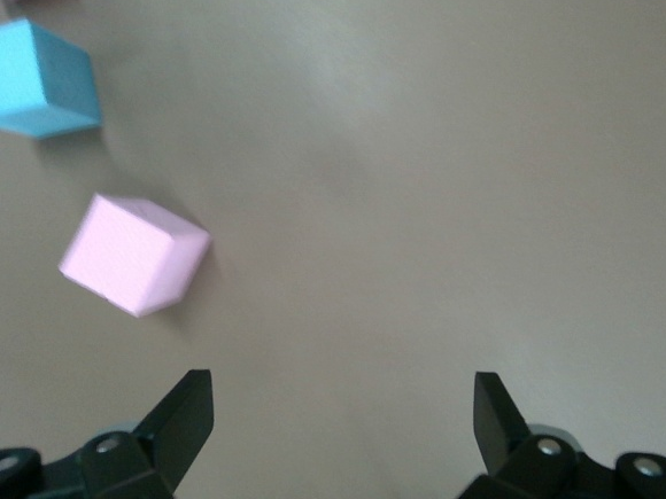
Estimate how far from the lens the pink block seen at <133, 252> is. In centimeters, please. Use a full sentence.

The distance between the lens and the pink block seen at <133, 252> is 30.1 cm.

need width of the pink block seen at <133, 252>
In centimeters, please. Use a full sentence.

The physical width of the pink block seen at <133, 252> comes out to 8.6 cm.

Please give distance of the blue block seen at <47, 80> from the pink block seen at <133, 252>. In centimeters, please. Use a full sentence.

Measured point to point, the blue block seen at <47, 80> and the pink block seen at <133, 252> are 14.0 cm apart.

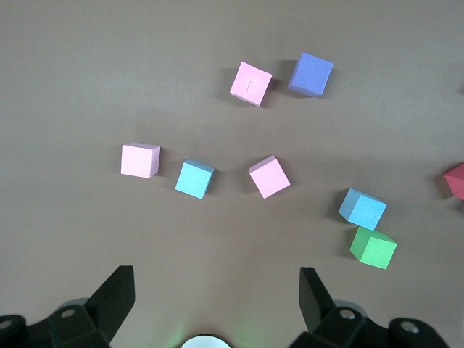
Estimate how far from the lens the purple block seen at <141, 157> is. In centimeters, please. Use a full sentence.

The distance between the lens and the purple block seen at <141, 157> is 56.6 cm.

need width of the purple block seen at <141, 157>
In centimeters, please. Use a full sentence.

The physical width of the purple block seen at <141, 157> comes out to 7.3 cm.

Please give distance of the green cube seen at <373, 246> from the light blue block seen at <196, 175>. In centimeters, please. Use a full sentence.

Measured point to point, the green cube seen at <373, 246> and the light blue block seen at <196, 175> are 39.8 cm apart.

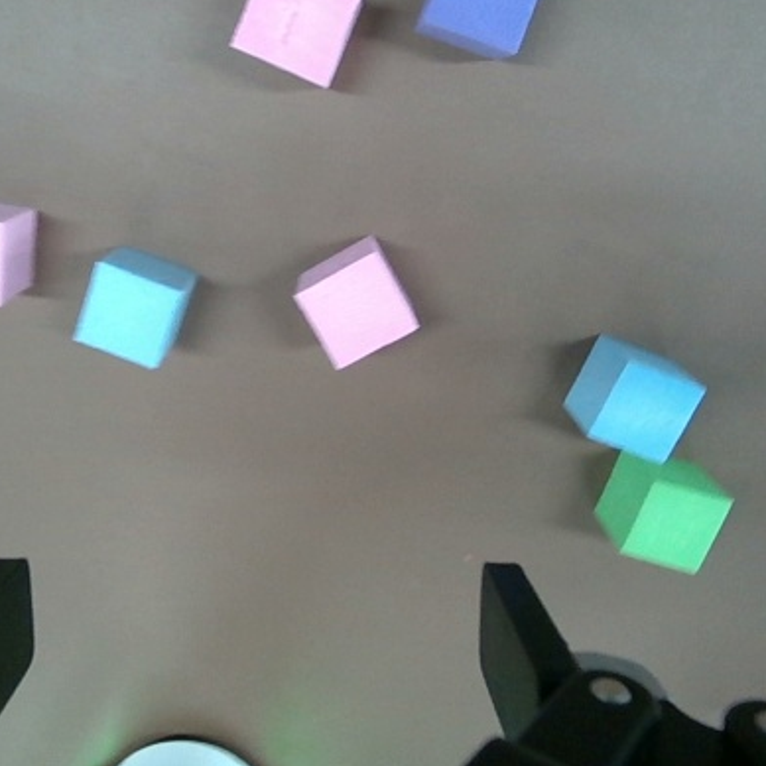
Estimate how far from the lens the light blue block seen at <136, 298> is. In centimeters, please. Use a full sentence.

The distance between the lens and the light blue block seen at <136, 298> is 51.6 cm.

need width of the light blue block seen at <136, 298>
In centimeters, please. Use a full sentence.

The physical width of the light blue block seen at <136, 298> comes out to 6.6 cm.

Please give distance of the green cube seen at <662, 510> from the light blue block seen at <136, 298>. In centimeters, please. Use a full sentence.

Measured point to point, the green cube seen at <662, 510> and the light blue block seen at <136, 298> are 40.0 cm apart.

